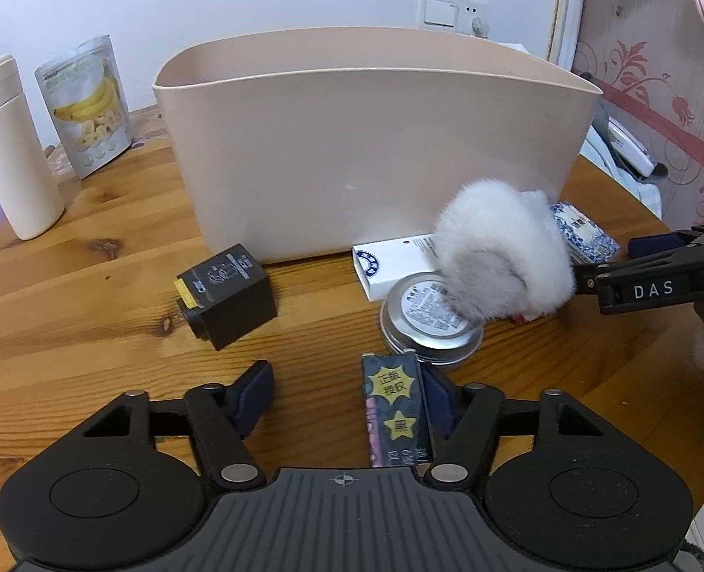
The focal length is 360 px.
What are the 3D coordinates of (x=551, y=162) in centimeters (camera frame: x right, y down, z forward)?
(13.5, -8.3, 20.3)

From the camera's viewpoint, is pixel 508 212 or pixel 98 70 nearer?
pixel 508 212

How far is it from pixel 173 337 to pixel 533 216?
0.199 metres

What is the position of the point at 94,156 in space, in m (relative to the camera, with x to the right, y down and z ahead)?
(-0.294, -0.148, 0.308)

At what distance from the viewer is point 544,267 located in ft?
0.505

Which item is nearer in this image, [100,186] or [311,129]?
[311,129]

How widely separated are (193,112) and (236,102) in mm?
20

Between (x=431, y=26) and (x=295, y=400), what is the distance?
2.302 ft

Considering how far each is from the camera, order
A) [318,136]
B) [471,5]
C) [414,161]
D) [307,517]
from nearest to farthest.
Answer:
[307,517] < [318,136] < [414,161] < [471,5]

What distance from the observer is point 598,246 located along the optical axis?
0.208 metres

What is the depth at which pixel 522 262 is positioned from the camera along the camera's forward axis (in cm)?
15.0

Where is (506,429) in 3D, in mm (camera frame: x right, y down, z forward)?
(43, 40, 87)

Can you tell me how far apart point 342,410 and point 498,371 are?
81 millimetres

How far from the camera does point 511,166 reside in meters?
0.193

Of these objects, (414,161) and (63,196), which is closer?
(414,161)

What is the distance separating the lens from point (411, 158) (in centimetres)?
16.9

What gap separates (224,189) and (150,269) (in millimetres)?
98

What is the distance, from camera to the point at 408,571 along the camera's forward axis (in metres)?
0.038

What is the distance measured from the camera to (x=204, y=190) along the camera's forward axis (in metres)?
0.160

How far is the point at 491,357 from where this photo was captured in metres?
0.173

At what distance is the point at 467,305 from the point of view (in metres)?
0.150

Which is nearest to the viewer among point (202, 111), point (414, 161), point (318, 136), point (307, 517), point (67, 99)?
point (307, 517)

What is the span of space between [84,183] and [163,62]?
288 mm
